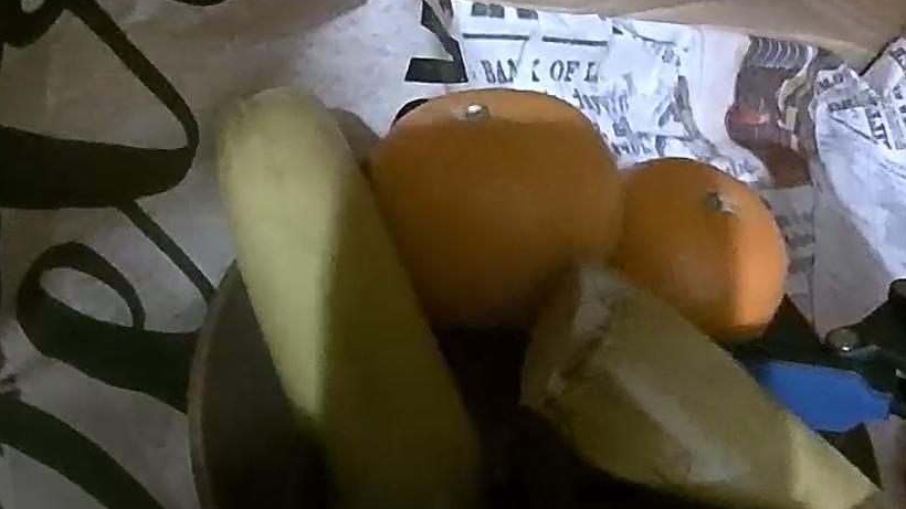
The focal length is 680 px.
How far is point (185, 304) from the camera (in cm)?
16.6
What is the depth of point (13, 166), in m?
0.107
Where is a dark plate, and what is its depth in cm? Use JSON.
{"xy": [221, 361], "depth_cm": 14.5}
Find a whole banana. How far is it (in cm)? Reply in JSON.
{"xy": [336, 317], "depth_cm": 12.7}
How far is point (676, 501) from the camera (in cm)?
11.4
